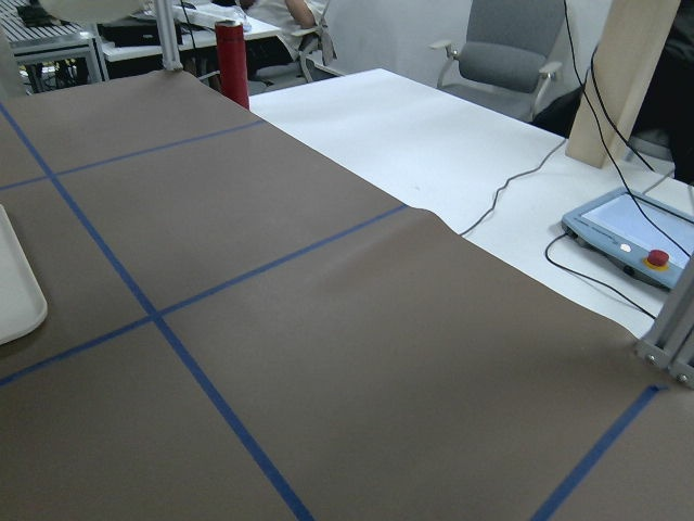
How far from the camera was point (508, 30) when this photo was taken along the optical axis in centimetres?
236.2

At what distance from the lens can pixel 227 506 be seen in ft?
1.28

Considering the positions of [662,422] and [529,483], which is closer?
[529,483]

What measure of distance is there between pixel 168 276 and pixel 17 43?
4.558ft

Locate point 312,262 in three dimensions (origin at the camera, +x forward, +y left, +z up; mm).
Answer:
(645, 46, -4)

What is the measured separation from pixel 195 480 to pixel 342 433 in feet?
0.42

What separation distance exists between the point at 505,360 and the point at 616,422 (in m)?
0.11

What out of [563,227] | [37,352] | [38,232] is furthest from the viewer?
[563,227]

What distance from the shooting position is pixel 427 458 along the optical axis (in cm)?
43.0

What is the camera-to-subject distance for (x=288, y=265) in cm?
63.6

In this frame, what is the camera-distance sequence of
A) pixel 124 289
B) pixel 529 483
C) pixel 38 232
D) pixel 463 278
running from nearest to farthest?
pixel 529 483, pixel 124 289, pixel 463 278, pixel 38 232

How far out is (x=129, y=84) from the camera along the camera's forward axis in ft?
3.77

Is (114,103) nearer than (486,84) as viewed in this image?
Yes

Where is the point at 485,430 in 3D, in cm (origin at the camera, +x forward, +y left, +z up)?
(45.5, -12.4, -15.5)

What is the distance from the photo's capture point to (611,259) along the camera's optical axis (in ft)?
2.78

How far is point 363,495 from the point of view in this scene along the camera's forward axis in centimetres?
40.2

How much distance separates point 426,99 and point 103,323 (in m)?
1.15

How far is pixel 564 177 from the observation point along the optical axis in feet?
3.57

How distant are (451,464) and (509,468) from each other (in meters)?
0.05

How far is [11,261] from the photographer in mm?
620

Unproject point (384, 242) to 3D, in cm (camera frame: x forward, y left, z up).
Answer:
(68.7, -5.0, 2.2)

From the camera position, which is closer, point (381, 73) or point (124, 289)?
point (124, 289)

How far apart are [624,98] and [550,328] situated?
0.73m
